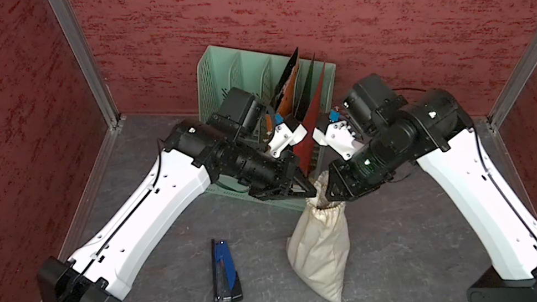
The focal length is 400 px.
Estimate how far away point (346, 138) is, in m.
0.640
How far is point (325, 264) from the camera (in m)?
0.803
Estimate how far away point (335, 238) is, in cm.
76.1
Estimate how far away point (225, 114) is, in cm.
58.9
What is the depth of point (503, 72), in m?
1.143
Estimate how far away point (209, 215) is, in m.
1.016
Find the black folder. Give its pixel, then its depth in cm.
(279, 92), 85.1 cm
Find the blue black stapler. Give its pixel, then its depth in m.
(226, 286), 0.872 m
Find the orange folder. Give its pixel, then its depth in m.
(289, 90), 0.862 m
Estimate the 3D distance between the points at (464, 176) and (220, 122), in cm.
33.5
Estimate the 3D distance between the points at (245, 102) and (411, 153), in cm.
24.2
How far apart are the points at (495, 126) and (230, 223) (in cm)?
88.5
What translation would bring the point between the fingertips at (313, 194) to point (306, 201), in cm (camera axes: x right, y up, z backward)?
-1.3, -1.1, 1.8
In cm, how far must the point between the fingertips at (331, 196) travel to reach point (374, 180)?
12.0
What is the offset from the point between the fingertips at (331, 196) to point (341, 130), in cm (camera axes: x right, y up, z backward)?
0.9, 11.2, 5.7
